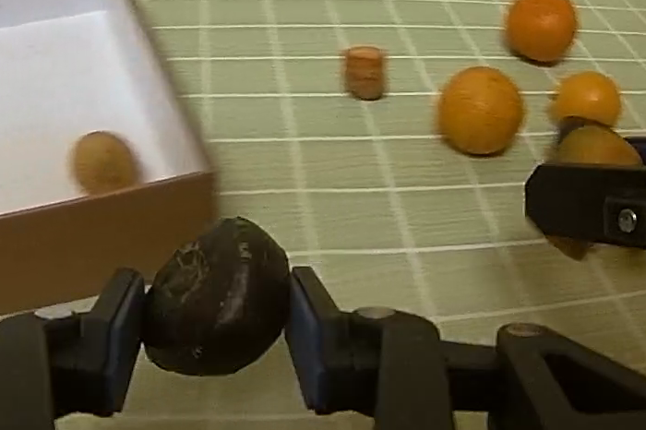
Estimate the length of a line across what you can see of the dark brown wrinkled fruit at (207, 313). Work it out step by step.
Physical size ≈ 3.6 cm
Endpoints: (156, 365), (277, 244)
Size in the image = √((277 - 156)² + (365 - 244)²) = 171 px
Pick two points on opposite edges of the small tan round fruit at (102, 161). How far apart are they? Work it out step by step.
Physical size ≈ 2.5 cm
Endpoints: (71, 169), (134, 154)
Size in the image = √((134 - 71)² + (169 - 154)²) = 65 px
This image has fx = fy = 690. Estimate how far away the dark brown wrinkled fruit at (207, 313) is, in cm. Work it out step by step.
Depth = focal length · physical size / size in the image = 690 · 3.6 / 171 = 14.5 cm
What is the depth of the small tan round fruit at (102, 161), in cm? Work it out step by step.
Depth = focal length · physical size / size in the image = 690 · 2.5 / 65 = 26.5 cm
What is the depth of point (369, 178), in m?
0.282
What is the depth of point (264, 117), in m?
0.318
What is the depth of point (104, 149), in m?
0.255
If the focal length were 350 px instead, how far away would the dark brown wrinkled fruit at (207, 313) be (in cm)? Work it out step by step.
Depth = focal length · physical size / size in the image = 350 · 3.6 / 171 = 7.4 cm
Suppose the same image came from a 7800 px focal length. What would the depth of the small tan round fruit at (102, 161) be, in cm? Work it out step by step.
Depth = focal length · physical size / size in the image = 7800 · 2.5 / 65 = 300.0 cm
